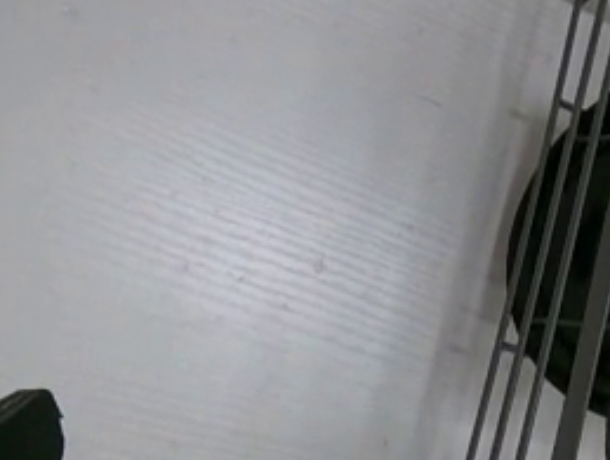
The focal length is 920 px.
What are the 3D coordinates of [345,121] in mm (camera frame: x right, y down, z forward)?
(17, -44, 386)

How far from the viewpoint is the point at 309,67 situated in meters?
0.382

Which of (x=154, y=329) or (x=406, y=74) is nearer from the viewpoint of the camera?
(x=154, y=329)

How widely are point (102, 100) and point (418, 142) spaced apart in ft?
0.435

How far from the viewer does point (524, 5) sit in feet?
1.389

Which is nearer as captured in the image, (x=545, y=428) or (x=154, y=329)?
(x=154, y=329)

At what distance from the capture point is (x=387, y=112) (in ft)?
1.292

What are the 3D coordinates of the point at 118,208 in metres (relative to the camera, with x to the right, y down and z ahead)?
(-0.069, -0.007, 0.349)

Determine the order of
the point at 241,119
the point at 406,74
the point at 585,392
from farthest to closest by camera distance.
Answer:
the point at 406,74, the point at 241,119, the point at 585,392

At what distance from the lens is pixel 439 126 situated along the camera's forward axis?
15.83 inches

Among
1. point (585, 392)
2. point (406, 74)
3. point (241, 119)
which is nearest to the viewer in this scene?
point (585, 392)

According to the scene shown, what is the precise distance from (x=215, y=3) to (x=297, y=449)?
0.179 metres

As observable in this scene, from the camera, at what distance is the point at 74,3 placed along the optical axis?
1.145 feet

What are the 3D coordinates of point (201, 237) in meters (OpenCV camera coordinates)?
(-0.039, 0.003, 0.360)

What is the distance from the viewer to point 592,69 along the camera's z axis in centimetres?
40.1

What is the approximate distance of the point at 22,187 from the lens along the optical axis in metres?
0.337

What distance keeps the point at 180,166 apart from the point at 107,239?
0.130 ft

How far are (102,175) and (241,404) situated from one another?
0.334 ft

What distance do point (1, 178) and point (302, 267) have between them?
0.118m

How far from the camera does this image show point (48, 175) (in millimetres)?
341

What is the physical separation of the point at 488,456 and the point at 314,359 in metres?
0.095

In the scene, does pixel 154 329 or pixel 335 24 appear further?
pixel 335 24

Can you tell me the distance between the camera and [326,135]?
0.382m
